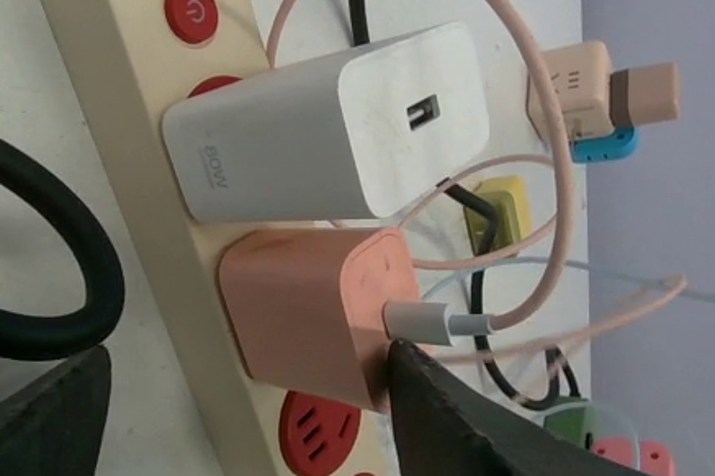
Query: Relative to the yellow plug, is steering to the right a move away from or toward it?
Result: toward
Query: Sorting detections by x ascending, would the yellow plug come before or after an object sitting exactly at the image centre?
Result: after
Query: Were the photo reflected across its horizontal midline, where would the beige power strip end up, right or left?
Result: left
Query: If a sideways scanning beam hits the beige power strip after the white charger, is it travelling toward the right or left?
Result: left
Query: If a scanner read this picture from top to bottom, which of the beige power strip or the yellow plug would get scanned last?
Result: the yellow plug
